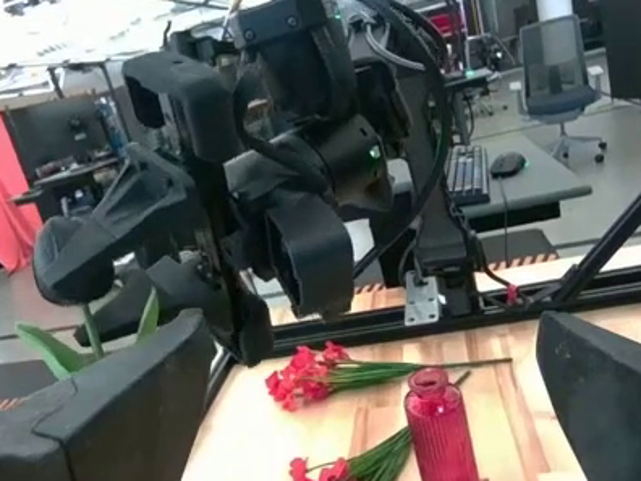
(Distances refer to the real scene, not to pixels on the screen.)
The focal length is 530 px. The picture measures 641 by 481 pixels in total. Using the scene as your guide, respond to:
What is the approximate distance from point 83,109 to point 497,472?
4.355 meters

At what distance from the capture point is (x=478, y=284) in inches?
33.08

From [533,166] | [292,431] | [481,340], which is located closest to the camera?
[292,431]

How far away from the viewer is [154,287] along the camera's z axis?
0.951 feet

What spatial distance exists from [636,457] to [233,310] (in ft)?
0.826

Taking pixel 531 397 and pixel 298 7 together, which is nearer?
pixel 298 7

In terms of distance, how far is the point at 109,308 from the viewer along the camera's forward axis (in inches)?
10.88

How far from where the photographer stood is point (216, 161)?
0.786 feet

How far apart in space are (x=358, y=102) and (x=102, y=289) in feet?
0.656

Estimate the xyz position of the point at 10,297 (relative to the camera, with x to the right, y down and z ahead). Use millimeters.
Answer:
(-2787, 510, 4733)

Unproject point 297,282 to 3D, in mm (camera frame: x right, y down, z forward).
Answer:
(-12, 21, 266)

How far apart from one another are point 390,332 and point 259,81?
543mm

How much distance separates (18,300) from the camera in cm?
456.7

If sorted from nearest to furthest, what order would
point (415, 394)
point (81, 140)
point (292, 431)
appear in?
point (415, 394), point (292, 431), point (81, 140)

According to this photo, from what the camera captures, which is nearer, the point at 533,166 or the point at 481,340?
the point at 481,340

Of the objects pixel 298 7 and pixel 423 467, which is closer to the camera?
pixel 298 7

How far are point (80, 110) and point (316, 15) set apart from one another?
436.4 centimetres

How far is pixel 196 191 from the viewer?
246mm

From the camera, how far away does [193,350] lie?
95 mm

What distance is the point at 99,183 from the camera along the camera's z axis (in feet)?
13.524

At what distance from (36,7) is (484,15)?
415.2 cm

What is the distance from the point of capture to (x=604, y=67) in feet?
17.091

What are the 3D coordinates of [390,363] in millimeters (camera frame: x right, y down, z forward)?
(93, 163, 692)
